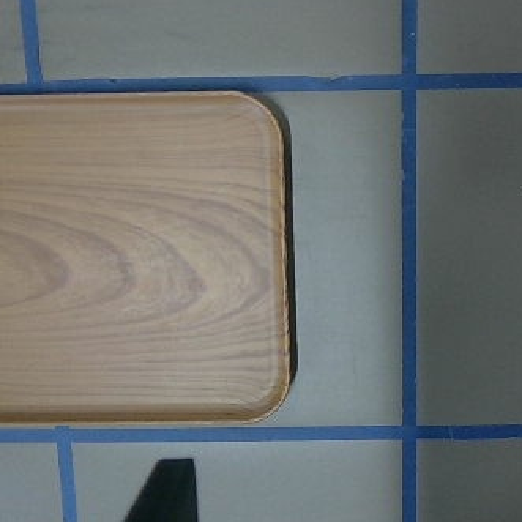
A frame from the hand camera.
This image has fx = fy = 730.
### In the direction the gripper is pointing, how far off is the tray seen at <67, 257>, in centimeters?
Around 33.3 cm.

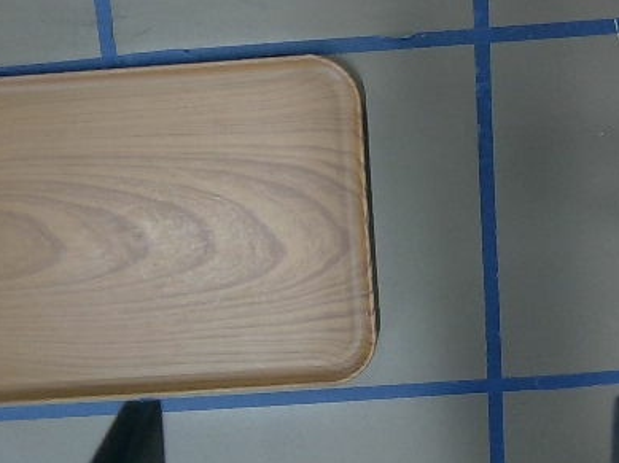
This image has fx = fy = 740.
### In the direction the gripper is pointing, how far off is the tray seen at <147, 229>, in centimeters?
Around 33.7 cm.

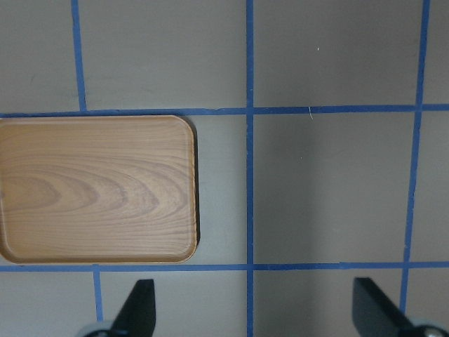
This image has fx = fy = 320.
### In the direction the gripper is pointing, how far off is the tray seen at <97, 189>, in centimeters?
Around 33.3 cm.

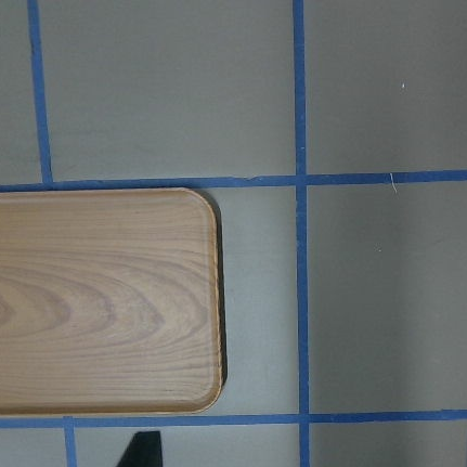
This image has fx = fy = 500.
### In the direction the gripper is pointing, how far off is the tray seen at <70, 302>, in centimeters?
Around 33.8 cm.

